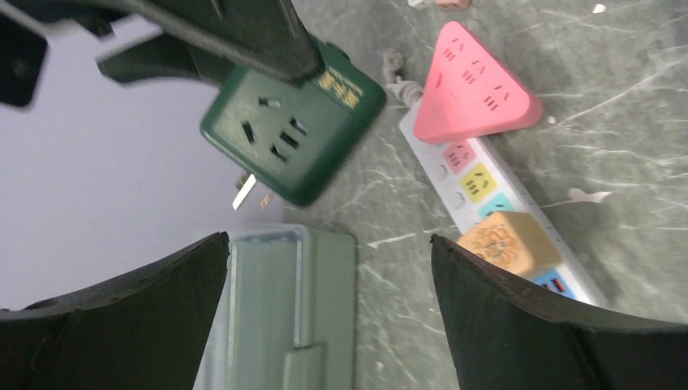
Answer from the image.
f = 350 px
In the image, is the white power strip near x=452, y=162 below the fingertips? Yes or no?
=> No.
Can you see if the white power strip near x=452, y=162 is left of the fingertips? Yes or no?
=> no
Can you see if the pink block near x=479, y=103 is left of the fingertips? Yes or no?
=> no
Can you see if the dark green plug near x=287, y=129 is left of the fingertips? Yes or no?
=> yes
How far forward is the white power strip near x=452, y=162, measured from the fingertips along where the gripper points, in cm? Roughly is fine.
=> Around 21 cm to go.
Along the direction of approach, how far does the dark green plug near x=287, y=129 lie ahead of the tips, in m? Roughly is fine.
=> Approximately 0.02 m.
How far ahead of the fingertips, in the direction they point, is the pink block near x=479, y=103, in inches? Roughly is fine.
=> I'd say 9 in.
